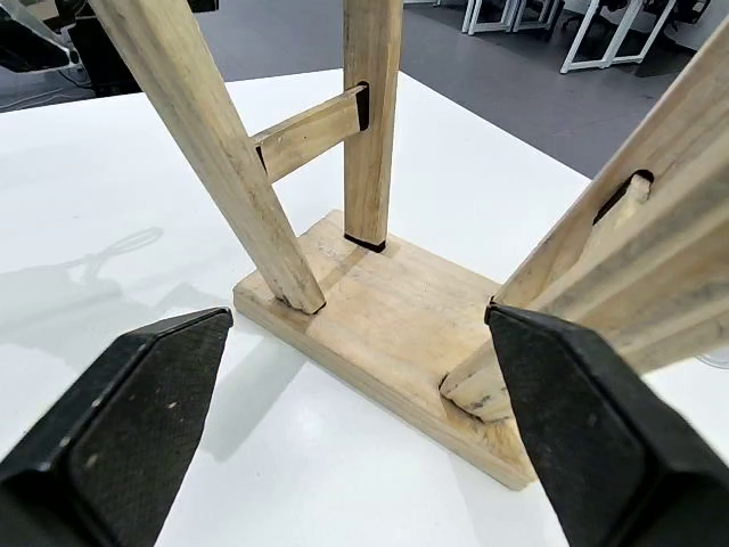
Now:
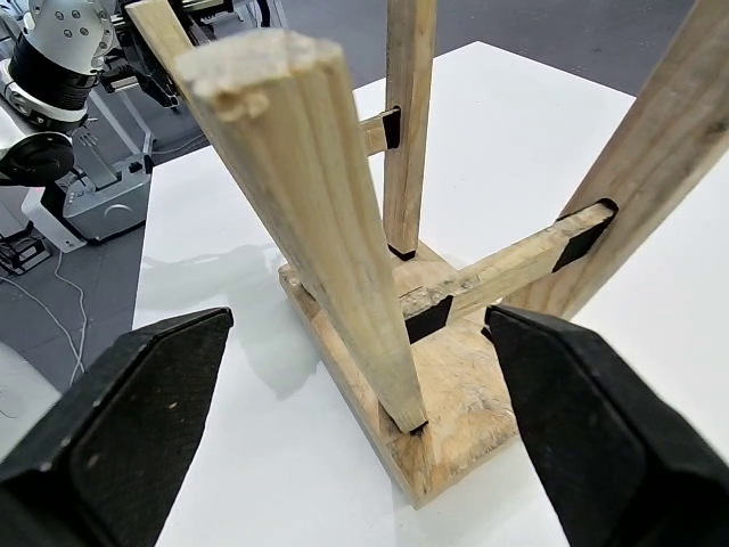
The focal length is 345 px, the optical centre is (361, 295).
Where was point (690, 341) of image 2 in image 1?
hidden
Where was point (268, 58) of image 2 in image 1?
out of view
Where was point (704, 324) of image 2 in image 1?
hidden
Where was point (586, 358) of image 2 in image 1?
on the gripper
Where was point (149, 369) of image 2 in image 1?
on the gripper
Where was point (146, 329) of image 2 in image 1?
on the gripper
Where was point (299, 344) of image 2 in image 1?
hidden
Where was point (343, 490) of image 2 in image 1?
out of view
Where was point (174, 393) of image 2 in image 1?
on the gripper
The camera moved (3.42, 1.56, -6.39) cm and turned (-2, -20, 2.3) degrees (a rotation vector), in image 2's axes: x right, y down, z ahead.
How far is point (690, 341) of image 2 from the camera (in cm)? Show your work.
Same point in image 1: hidden, so can't triangulate
Estimated depth ≈ 24.8 cm
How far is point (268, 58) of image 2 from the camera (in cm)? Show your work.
Same point in image 1: out of view, so can't triangulate
Estimated depth ≈ 5.3 cm
